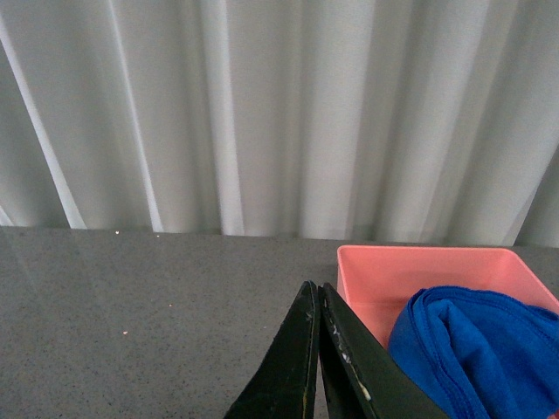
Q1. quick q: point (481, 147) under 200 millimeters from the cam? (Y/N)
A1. N

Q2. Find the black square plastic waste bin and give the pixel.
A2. not in frame

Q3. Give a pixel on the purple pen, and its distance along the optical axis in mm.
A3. no purple pen in view

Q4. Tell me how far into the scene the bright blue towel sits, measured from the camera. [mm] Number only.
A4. 396

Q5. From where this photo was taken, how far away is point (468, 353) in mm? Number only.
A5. 399

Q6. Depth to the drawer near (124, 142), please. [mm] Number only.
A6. drawer not found

